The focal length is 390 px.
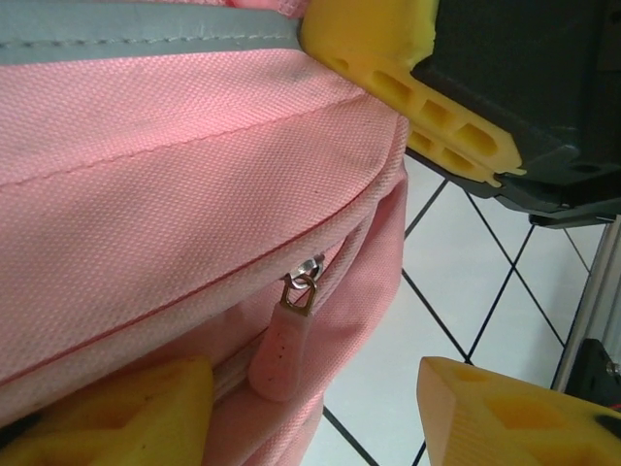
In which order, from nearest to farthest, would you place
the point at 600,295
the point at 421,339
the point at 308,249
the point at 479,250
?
1. the point at 308,249
2. the point at 421,339
3. the point at 479,250
4. the point at 600,295

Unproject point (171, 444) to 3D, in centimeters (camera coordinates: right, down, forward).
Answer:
(-2.5, 3.7, 6.8)

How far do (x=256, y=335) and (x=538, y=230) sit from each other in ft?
1.115

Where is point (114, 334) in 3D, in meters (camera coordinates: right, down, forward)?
(-0.034, 0.017, 0.067)

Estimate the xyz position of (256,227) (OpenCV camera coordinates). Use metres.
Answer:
(-0.011, -0.002, 0.083)

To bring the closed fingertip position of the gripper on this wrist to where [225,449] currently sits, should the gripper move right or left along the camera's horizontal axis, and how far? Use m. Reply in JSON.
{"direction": "left", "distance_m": 0.022}

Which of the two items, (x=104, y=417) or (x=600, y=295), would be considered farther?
(x=600, y=295)

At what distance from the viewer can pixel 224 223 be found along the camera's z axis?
0.264ft

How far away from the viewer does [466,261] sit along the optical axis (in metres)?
0.291

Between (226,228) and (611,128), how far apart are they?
0.080 m

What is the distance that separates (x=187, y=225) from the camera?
7.7 cm

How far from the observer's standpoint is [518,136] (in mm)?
79

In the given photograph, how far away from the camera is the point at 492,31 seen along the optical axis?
0.247 feet

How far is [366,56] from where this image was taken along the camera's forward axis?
0.276 feet

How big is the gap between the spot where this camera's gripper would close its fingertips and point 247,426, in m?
0.023

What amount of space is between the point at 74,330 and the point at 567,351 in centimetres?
40.9

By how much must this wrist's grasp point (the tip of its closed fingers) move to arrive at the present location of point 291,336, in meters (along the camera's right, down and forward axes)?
(-0.006, -0.008, 0.004)

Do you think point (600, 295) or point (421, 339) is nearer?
point (421, 339)

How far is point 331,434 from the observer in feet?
0.677

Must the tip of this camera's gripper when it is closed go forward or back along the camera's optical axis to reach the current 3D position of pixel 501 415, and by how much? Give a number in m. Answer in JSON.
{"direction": "back", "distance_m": 0.024}

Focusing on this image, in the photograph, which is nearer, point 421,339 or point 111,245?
point 111,245

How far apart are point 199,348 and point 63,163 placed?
0.165 feet

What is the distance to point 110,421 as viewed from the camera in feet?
0.219

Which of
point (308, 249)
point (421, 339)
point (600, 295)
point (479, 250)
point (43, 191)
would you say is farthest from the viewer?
point (600, 295)

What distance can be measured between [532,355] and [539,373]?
1.8cm

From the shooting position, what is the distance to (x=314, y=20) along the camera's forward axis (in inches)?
3.63
